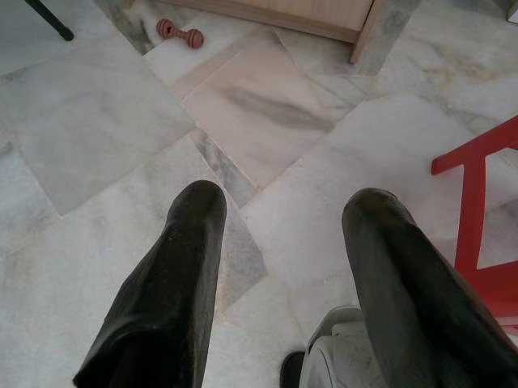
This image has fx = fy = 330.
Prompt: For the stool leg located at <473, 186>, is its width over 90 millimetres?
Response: no

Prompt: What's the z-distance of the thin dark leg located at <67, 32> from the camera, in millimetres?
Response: 763 millimetres

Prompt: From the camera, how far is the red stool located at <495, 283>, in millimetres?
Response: 418 millimetres

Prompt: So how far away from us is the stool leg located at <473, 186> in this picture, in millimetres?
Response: 532 millimetres

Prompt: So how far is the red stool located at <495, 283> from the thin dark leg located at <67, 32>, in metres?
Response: 0.965 metres

